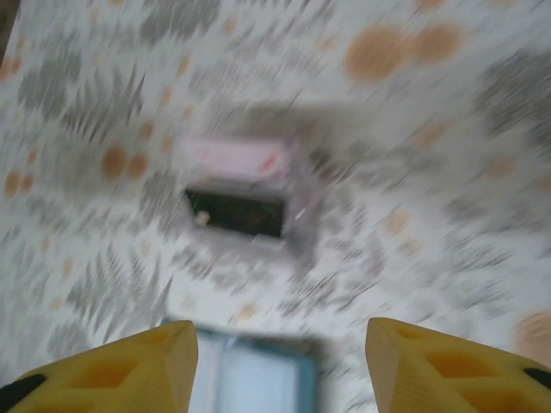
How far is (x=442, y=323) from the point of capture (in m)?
0.203

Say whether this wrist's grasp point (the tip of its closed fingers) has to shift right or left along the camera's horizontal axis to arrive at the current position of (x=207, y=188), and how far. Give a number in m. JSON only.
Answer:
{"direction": "left", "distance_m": 0.051}

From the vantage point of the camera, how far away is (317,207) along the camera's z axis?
25.0 centimetres

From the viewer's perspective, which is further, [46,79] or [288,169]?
[46,79]

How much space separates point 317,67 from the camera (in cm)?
27.4

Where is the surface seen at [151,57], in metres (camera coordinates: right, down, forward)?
(-0.143, -0.168, 0.375)

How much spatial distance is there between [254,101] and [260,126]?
26mm

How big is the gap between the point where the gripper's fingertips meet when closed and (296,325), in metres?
0.161

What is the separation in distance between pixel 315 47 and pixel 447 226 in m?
0.176

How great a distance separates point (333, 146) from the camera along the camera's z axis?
256mm

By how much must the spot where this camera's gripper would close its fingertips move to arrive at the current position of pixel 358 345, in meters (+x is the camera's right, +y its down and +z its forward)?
(0.052, 0.057, 0.130)

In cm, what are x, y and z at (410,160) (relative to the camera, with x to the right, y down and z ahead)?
(9.0, -3.1, 22.8)

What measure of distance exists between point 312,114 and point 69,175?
12.53 inches

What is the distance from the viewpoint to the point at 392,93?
0.792 feet

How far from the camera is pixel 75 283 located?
0.369 m

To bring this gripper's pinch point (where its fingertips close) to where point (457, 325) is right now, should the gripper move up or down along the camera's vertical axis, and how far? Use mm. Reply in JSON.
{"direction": "down", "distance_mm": 36}

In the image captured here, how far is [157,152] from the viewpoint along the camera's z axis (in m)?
0.343

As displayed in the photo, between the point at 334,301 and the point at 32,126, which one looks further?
the point at 32,126

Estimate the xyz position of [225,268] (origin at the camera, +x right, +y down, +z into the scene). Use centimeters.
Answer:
(-4.4, 5.2, 28.2)

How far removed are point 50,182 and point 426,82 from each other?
0.444 meters

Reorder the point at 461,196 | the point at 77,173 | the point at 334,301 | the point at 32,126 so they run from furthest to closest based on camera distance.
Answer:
1. the point at 32,126
2. the point at 77,173
3. the point at 334,301
4. the point at 461,196

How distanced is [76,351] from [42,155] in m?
0.263

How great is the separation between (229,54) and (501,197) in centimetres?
25.9

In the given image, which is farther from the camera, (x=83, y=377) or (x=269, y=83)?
(x=269, y=83)

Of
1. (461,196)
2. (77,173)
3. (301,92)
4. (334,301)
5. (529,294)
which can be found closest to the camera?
(529,294)

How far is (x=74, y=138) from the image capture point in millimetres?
418

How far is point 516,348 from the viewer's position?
0.605ft
